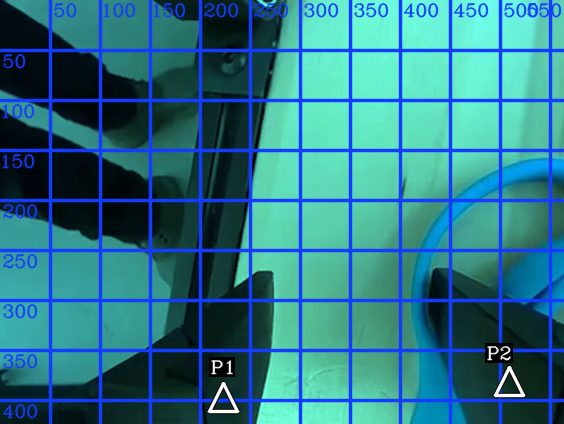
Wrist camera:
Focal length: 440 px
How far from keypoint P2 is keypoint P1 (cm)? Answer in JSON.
{"result_cm": 5.0}
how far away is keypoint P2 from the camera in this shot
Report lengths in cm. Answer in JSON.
{"result_cm": 7.4}
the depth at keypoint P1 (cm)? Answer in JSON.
{"result_cm": 6.9}
